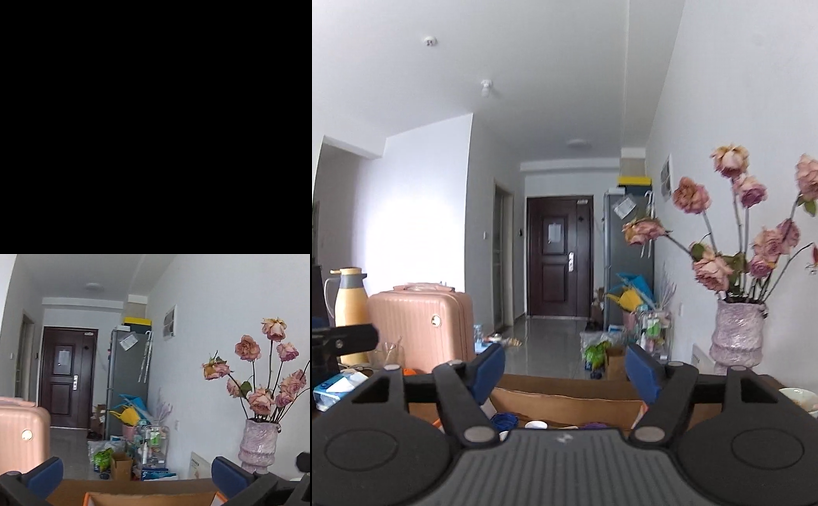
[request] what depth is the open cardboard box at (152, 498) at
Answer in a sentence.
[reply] The open cardboard box at (152, 498) has a depth from the camera of 50cm.
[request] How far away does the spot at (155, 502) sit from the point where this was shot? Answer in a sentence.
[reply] The estimated depth of the spot at (155, 502) from the camera is 50cm.
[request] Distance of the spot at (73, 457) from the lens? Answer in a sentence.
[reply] The camera sees the spot at (73, 457) at a depth of 300cm.
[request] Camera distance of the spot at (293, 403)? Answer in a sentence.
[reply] The spot at (293, 403) is at a depth of 82cm.
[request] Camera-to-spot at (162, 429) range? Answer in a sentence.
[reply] The z-distance from the camera to the spot at (162, 429) is 224cm.
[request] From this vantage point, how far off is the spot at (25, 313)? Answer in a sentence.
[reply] The z-distance from the camera to the spot at (25, 313) is 317cm.
